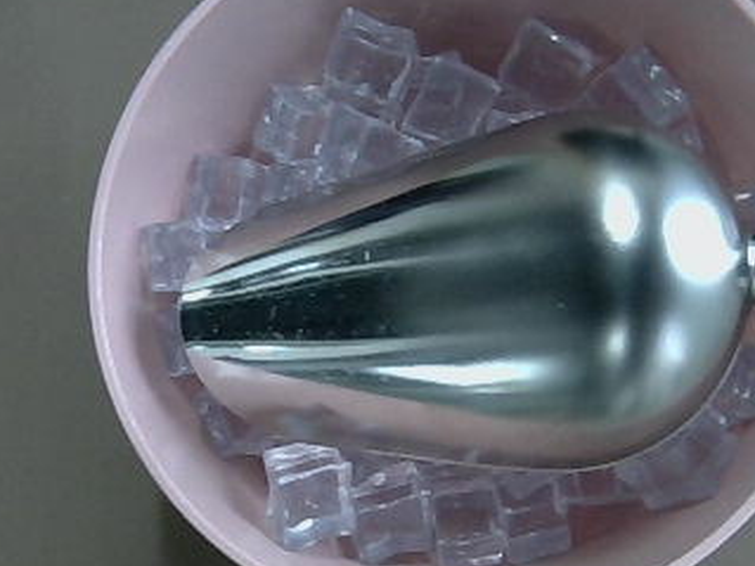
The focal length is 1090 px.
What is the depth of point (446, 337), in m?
0.28
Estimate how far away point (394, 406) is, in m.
0.30
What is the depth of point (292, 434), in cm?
31.1
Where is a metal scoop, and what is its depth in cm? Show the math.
Location: (526, 299)
Edge pixels: (588, 120), (693, 412)
Span in the image = √((693 − 588)² + (412 − 120)²) = 310 px
Physical span ≈ 7.9 cm
Depth = focal length × physical span ÷ span in the image = 1090 × 7.9 ÷ 310 = 27.8 cm
